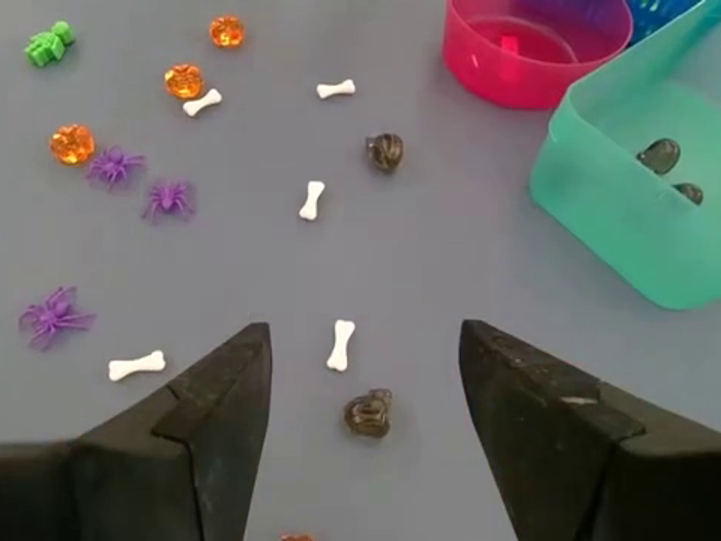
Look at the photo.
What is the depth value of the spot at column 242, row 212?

266 mm

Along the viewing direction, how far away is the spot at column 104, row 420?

205 mm

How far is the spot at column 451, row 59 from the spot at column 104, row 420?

301 mm

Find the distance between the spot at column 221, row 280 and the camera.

245 mm

